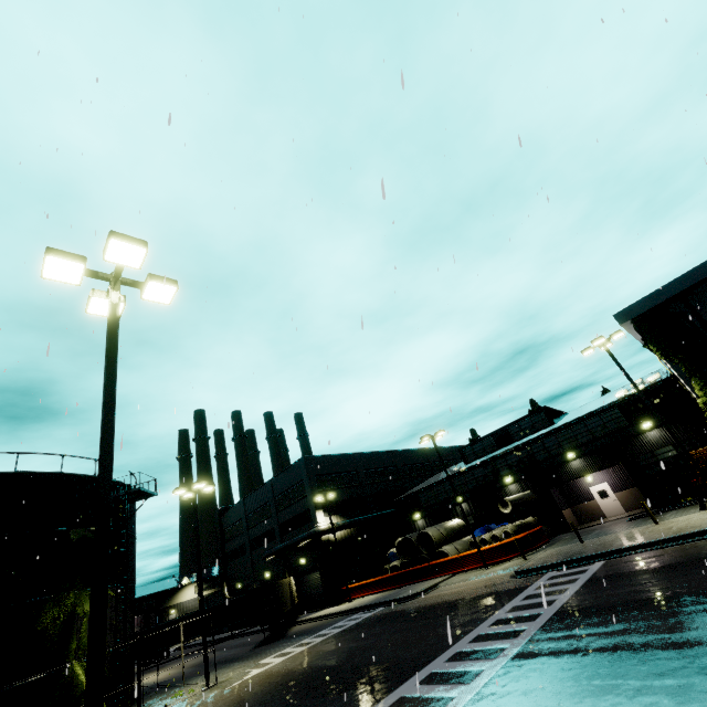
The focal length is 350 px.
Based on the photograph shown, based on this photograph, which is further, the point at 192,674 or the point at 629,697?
the point at 192,674

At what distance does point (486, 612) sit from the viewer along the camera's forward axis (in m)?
14.6

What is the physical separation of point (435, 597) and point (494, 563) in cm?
584

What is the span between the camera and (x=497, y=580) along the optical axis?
66.9ft

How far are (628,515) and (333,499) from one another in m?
27.7

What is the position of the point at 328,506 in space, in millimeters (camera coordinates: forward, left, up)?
(37969, 2670, -16433)

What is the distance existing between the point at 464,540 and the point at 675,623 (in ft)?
86.0

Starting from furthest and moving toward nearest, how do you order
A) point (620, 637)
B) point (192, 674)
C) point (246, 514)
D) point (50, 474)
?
point (246, 514) > point (192, 674) > point (50, 474) > point (620, 637)

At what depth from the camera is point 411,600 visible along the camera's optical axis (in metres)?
23.7

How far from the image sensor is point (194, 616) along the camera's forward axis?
132ft

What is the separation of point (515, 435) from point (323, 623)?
24.7 metres

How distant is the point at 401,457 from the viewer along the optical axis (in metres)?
53.2

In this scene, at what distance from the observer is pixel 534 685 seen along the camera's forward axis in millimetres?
7648

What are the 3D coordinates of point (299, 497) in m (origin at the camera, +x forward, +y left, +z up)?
(41.59, 6.30, -16.96)

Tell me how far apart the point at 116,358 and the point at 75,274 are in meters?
2.19

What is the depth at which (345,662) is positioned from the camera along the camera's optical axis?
14508 mm

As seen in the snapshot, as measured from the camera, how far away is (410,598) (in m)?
24.1

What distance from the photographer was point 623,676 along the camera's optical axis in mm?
6840

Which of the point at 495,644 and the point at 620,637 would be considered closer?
the point at 620,637

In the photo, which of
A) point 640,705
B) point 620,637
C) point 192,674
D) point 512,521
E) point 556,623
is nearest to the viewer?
point 640,705

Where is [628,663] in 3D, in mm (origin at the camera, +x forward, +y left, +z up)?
(7242, -5624, -6348)

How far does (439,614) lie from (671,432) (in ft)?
50.7

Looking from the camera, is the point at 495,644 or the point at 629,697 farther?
the point at 495,644
